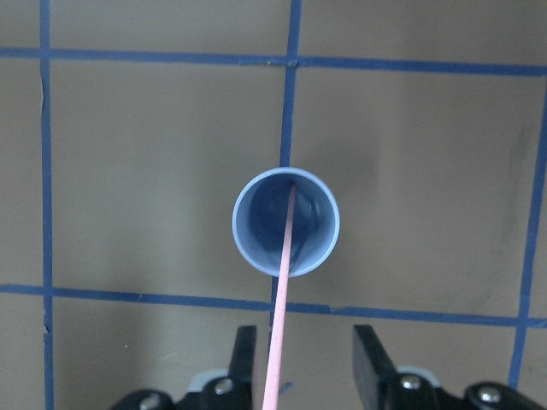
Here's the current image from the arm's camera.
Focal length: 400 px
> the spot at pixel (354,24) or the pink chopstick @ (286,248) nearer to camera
The pink chopstick @ (286,248)
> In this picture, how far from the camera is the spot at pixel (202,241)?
Approx. 0.404 m
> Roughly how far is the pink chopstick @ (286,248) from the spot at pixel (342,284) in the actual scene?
Approx. 0.112 m
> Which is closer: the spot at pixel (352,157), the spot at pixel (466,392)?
The spot at pixel (466,392)
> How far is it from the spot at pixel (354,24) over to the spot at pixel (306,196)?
Approx. 0.168 m
